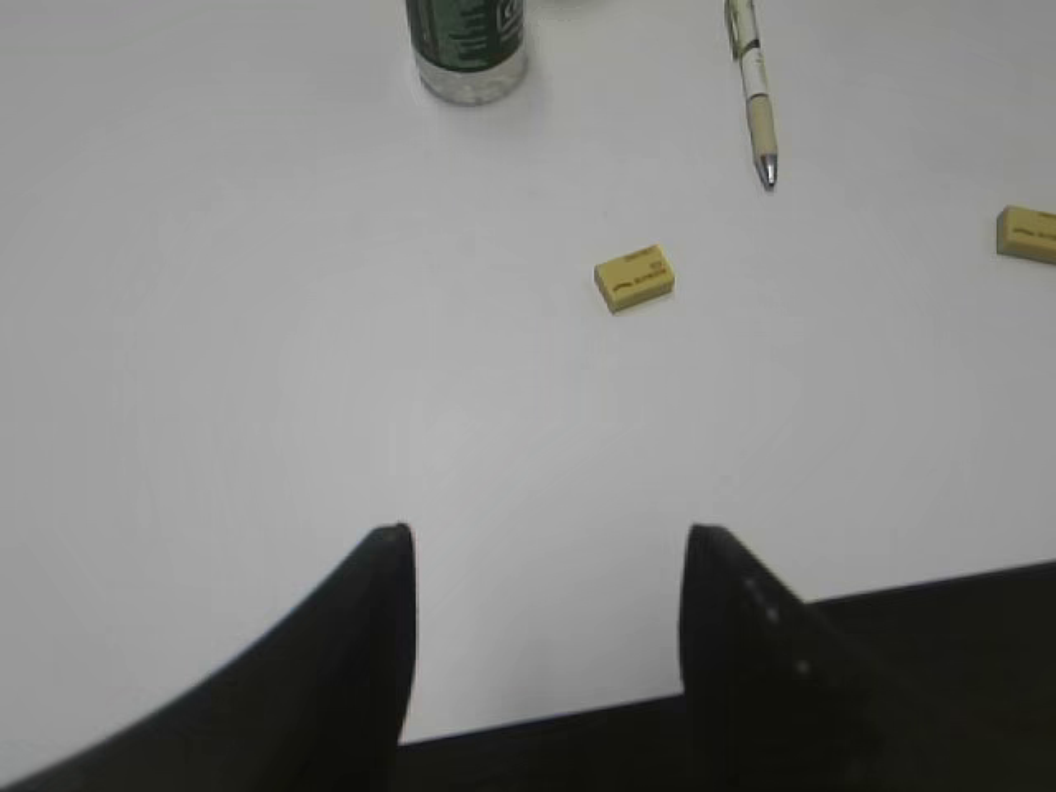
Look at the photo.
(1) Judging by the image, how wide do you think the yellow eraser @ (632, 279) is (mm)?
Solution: 23
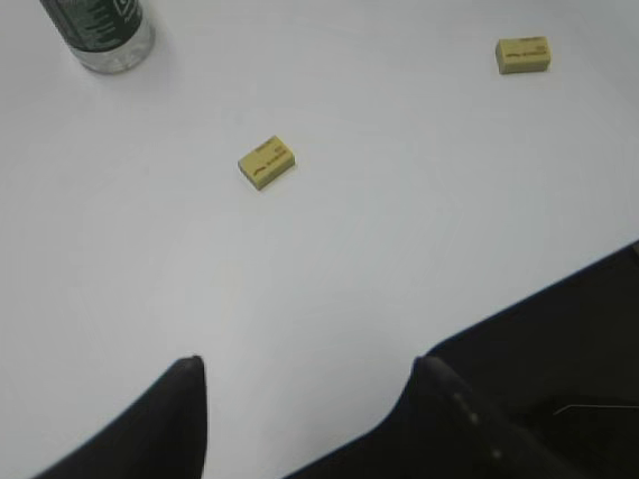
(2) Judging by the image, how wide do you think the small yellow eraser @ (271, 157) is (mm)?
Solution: 32
